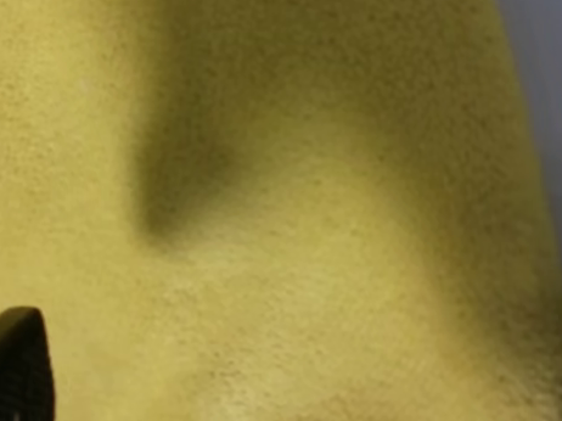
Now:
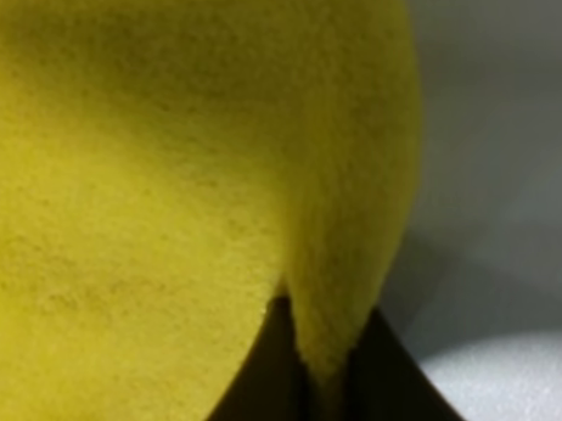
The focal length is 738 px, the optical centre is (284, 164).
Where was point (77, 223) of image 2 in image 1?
[224, 291]
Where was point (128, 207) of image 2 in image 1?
[271, 279]
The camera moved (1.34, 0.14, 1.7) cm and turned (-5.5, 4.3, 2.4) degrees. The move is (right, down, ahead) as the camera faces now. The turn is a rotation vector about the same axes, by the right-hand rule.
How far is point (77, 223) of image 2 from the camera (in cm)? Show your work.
Same point in image 1: (224, 291)
Lens distortion: small
Without the rotation = (224, 291) rotated by (5.5, -4.3, -2.4) degrees = (173, 223)
Parallax in x = 173 − 77 = 96 px
Pixels from centre = 173 − 284 = -111 px
Depth = (focal length × move right − pixels from centre × move ahead) ÷ parallax = (738 × 1.34 − (-111) × 1.7) ÷ 96 = (988.92 − (-188.7)) ÷ 96 = 1177.62 ÷ 96 = 12.3 cm
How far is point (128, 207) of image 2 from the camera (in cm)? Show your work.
Same point in image 1: (271, 279)
Lens distortion: small
Without the rotation = (271, 279) rotated by (5.5, -4.3, -2.4) degrees = (219, 209)
Parallax in x = 219 − 128 = 91 px
Pixels from centre = 219 − 284 = -65 px
Depth = (focal length × move right − pixels from centre × move ahead) ÷ parallax = (738 × 1.34 − (-65) × 1.7) ÷ 91 = (988.92 − (-110.5)) ÷ 91 = 1099.42 ÷ 91 = 12.1 cm
